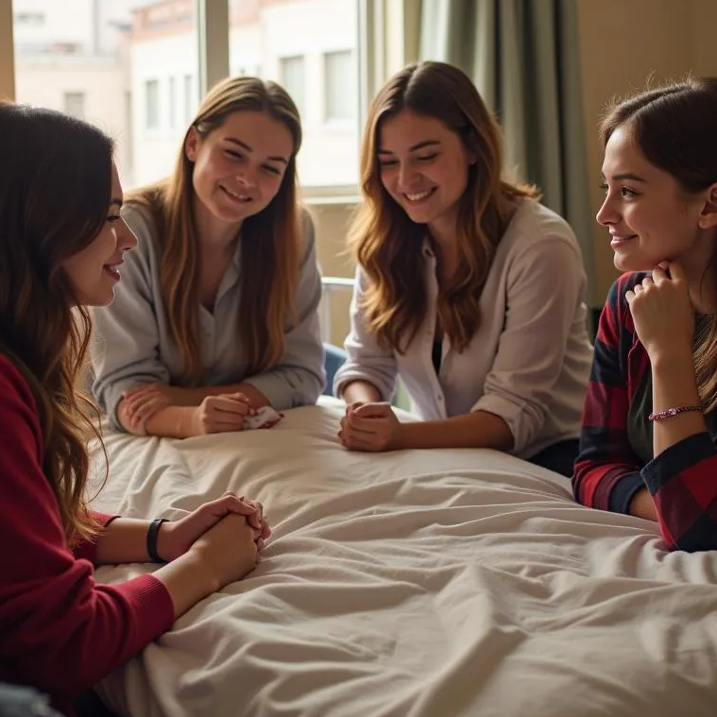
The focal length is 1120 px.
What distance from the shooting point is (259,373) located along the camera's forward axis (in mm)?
2158

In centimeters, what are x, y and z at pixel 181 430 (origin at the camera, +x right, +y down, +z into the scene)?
(-30, 12, 191)

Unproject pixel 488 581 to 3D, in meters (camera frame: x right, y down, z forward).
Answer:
(0.14, 0.24, 1.20)

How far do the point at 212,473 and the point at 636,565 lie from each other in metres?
0.64

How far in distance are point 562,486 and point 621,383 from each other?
19cm

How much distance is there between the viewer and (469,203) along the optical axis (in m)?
2.08

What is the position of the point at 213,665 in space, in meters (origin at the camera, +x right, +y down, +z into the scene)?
(-0.14, 0.29, 1.07)

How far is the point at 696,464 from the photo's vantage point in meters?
1.33

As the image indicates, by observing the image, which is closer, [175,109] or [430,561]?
[430,561]

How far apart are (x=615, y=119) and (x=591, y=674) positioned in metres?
0.84

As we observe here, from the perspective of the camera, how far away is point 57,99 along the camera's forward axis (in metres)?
3.34

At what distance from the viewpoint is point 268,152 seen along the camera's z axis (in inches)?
80.9

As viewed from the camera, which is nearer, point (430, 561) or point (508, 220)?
point (430, 561)

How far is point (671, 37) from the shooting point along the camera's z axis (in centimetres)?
396

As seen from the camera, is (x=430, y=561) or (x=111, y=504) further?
(x=111, y=504)

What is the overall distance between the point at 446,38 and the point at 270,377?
1.70 m

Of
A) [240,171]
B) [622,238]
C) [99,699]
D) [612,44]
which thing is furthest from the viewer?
[612,44]

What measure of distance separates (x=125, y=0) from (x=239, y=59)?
15.7 inches

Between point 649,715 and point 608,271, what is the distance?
3.12 metres

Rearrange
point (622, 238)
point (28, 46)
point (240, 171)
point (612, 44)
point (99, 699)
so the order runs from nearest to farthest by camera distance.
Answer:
point (99, 699) < point (622, 238) < point (240, 171) < point (28, 46) < point (612, 44)

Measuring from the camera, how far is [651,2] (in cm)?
390

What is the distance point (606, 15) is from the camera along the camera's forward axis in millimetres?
3822

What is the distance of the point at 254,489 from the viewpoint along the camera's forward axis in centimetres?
158
